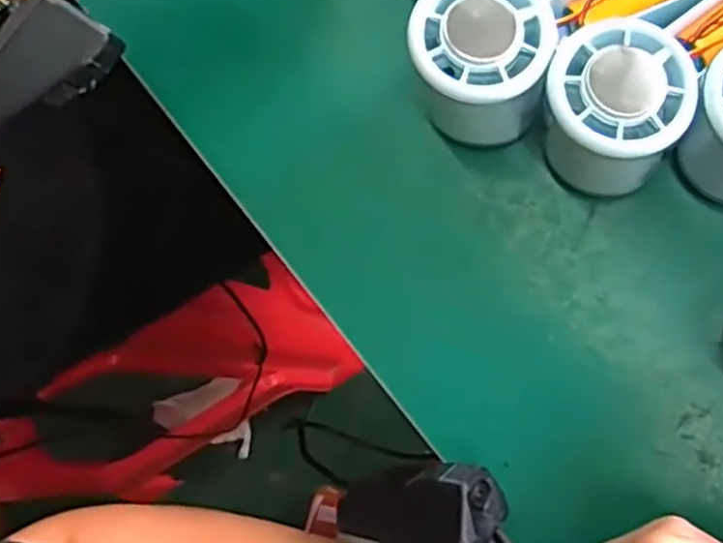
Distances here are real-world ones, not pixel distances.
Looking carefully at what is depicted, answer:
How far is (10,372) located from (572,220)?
0.37 meters

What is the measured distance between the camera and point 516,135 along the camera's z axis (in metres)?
0.31

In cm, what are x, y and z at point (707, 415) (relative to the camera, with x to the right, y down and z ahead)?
(14.8, 6.2, 28.0)

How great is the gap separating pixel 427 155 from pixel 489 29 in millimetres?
89

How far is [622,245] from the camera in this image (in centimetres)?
29.9

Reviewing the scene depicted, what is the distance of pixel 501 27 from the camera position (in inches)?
10.37

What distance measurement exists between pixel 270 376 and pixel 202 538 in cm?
59.4

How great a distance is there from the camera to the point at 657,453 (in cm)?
28.7

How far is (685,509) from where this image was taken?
0.28 meters

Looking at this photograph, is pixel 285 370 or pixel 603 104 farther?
pixel 285 370

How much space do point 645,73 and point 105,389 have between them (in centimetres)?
103.0

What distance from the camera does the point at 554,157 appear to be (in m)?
0.31

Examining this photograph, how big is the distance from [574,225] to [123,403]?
970mm

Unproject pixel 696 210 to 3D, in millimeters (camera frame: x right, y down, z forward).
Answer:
(150, -27, 291)

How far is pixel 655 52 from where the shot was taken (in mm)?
248

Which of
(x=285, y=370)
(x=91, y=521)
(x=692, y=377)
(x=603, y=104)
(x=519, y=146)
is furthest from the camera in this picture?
(x=285, y=370)

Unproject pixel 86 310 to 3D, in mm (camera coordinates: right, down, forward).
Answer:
(-169, 23, 515)

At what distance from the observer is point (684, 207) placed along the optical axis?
293mm

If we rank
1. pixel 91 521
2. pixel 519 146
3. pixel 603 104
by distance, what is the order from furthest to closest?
pixel 91 521 → pixel 519 146 → pixel 603 104

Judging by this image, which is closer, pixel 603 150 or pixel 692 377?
pixel 603 150

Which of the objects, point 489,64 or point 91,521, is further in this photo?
point 91,521

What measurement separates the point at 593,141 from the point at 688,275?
8.6 centimetres

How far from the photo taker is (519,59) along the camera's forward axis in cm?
26.6
